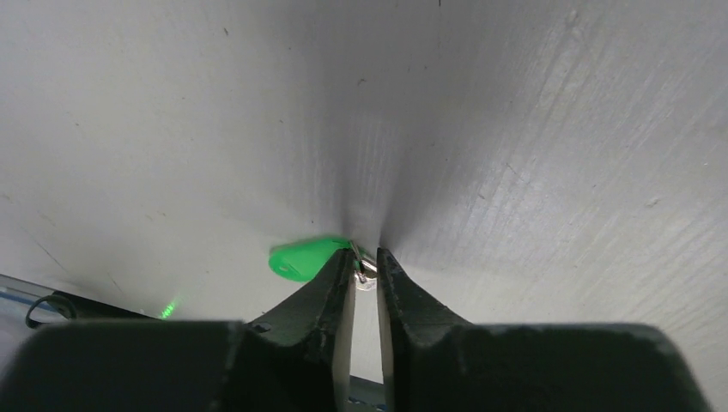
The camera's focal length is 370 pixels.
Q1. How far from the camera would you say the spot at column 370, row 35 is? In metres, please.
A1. approximately 0.086 meters

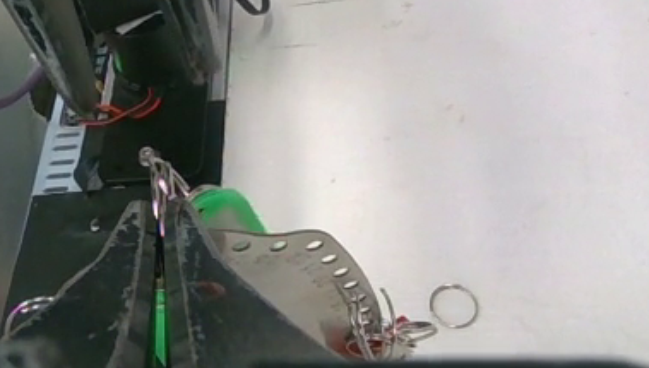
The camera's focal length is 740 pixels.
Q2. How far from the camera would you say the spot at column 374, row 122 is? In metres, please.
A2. approximately 0.471 meters

